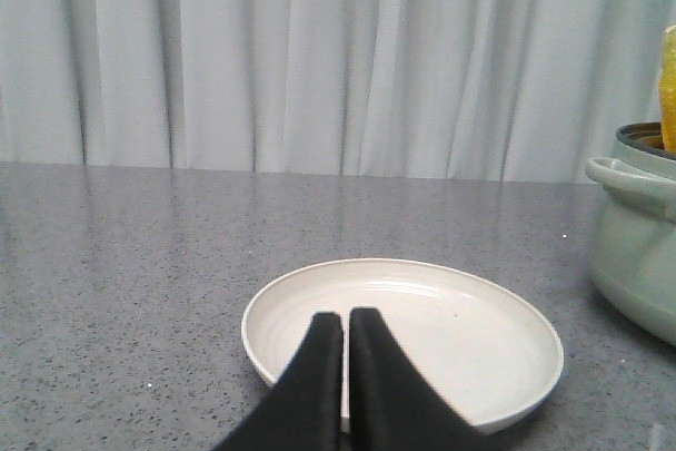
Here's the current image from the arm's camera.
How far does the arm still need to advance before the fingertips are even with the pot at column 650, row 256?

Around 22.0 centimeters

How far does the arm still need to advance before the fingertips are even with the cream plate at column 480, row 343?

Around 20.0 centimeters

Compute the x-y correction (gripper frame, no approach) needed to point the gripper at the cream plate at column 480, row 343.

Right by 9.3 centimeters, down by 14.5 centimeters

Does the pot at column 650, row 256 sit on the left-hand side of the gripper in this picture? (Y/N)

N

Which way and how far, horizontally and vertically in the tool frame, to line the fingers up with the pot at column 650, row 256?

Right by 20.4 centimeters, down by 9.2 centimeters

